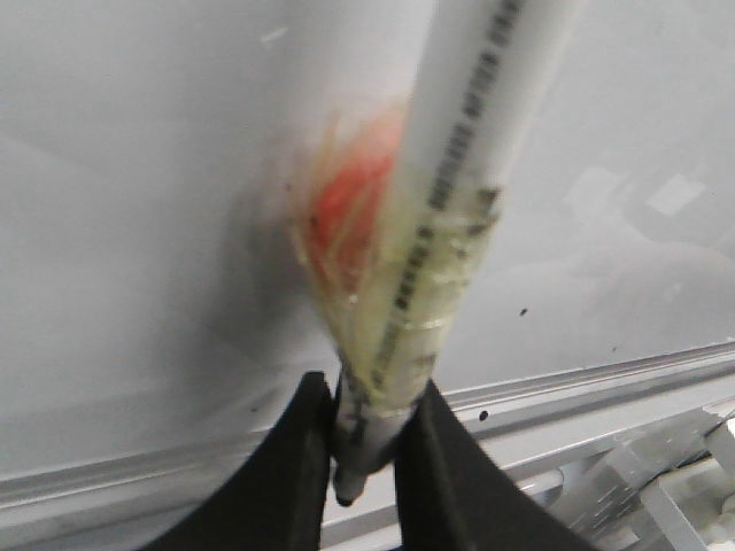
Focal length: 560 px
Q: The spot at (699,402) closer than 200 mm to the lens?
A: no
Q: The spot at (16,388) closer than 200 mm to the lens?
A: yes
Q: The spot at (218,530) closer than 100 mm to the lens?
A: yes
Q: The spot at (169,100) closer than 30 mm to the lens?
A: no
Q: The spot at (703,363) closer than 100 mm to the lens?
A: no
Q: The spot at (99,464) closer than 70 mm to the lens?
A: no
